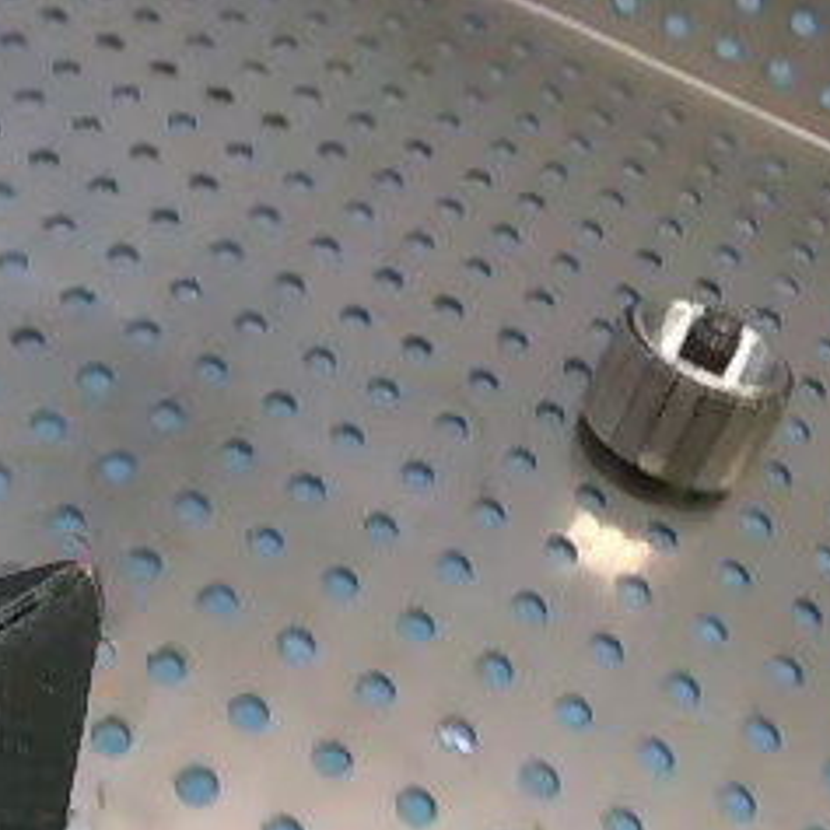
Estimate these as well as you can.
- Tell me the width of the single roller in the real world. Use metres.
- About 0.034 metres.
